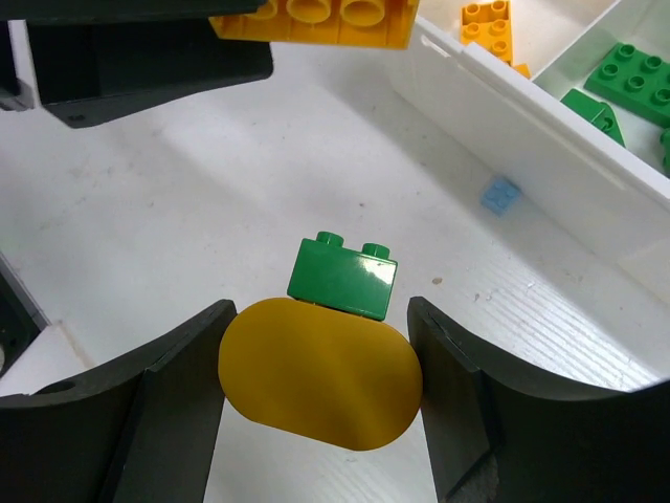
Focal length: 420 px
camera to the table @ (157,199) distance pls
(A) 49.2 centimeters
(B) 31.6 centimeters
(B)
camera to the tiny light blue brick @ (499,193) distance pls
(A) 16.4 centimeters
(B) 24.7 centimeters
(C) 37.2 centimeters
(B)
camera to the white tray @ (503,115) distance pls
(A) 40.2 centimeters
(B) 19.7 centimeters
(B)
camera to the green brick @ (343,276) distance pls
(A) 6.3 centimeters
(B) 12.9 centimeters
(B)
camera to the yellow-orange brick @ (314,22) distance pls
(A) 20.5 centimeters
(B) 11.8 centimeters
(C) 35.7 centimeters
(B)
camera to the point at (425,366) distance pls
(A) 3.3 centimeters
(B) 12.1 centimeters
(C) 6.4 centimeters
(B)
